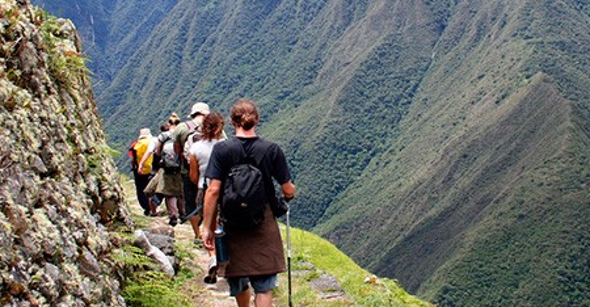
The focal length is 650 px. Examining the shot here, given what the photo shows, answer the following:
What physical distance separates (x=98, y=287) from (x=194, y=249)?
7.02 m

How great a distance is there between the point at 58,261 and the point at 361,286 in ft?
23.9

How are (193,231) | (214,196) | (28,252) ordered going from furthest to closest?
(193,231) → (214,196) → (28,252)

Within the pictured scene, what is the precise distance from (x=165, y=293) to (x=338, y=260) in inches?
344

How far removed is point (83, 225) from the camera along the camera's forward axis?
833 centimetres

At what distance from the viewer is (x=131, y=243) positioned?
1043cm

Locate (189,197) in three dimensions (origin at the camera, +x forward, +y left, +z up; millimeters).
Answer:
(15572, 2432, -1017)

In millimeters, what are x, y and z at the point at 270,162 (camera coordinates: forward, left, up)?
(8409, 299, -107)

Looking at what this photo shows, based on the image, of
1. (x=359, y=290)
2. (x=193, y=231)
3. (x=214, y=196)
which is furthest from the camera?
(x=193, y=231)

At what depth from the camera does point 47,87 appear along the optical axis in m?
9.00

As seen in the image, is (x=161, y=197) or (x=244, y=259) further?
(x=161, y=197)

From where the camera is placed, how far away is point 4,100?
23.6 feet

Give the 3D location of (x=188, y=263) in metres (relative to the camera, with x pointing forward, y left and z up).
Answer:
(13.65, 2.15, -2.22)

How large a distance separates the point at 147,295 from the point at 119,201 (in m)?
2.01

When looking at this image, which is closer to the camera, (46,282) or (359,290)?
(46,282)

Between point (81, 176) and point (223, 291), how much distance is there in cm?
417

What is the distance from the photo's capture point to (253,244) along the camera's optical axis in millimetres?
8654

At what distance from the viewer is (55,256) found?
283 inches

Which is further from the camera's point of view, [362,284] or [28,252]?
[362,284]

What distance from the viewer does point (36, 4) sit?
32.3ft

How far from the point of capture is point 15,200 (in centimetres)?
669

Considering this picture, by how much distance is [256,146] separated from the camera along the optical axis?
27.6 ft

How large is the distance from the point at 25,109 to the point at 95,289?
2198 millimetres
